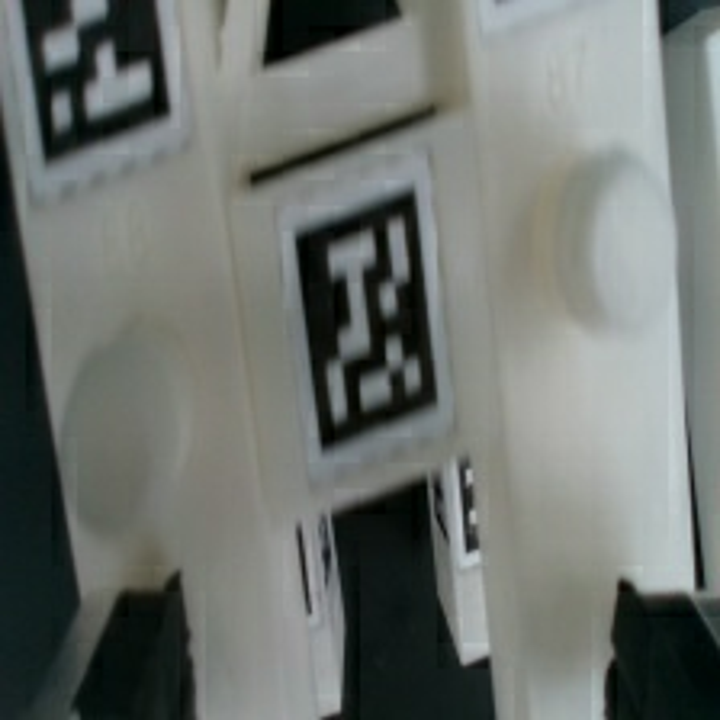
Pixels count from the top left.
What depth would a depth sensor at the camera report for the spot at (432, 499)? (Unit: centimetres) 18.7 cm
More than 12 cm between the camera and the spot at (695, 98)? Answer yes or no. yes
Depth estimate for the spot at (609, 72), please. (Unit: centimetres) 9.4 cm
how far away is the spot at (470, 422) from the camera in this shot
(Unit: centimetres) 9.8 cm
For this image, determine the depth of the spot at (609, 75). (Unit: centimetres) 9.4 cm
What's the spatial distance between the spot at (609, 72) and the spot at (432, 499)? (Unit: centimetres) 11.2 cm
